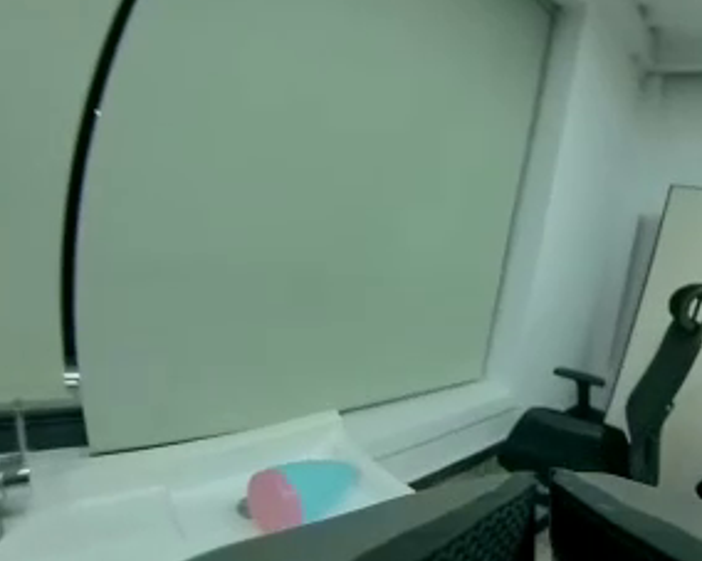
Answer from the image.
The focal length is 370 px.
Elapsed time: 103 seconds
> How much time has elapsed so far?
103 seconds
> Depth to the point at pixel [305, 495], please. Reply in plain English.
Looking through the camera, the point at pixel [305, 495] is about 0.4 meters away.
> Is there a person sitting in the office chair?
No, it's empty.
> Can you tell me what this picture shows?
It shows part of a room with large pale window blinds, a pink and light blue object on a white surface below them, and a black office chair on the right, with dark gripper parts at the bottom edge.
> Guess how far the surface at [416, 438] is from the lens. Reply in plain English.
Relative to the camera, the surface at [416, 438] sits at a depth of 1.6 meters.
